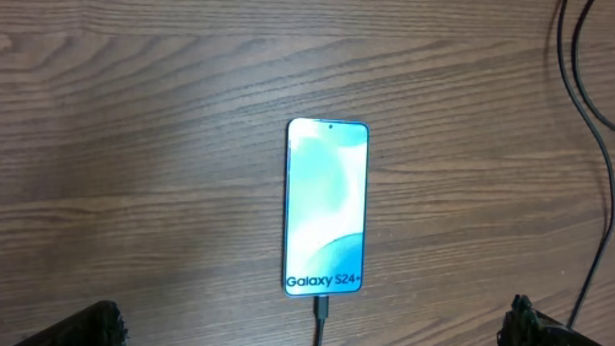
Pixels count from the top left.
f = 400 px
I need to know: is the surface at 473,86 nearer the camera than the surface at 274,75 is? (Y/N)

N

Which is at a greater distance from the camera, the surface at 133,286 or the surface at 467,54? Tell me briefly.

The surface at 467,54.

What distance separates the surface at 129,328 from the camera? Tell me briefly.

I'd estimate 32.7 cm.

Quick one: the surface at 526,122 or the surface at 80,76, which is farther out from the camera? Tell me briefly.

Farther: the surface at 526,122

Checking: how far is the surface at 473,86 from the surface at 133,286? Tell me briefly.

Approximately 36.8 cm.

